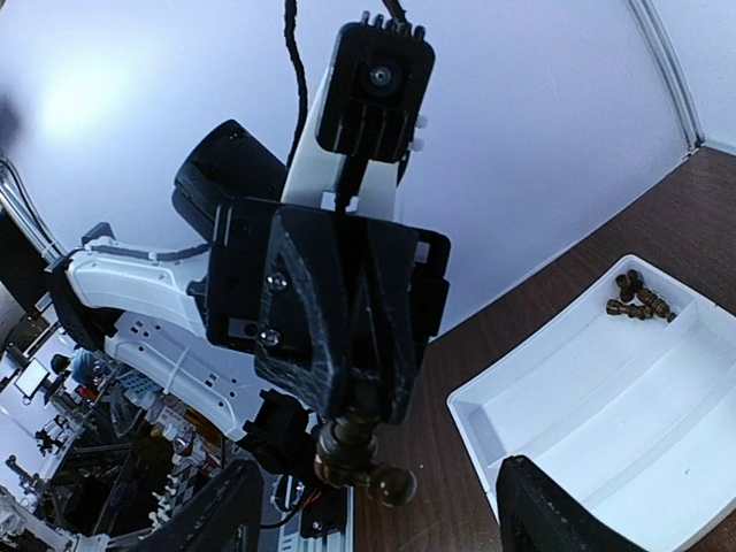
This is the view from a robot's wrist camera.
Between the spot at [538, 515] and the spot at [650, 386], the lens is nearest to the spot at [538, 515].
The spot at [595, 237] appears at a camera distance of 497 mm.
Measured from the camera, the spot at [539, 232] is 572 mm away.
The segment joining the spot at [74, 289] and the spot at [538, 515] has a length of 425 mm.
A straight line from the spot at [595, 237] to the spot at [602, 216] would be 46 mm long.
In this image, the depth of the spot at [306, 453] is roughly 451 mm.
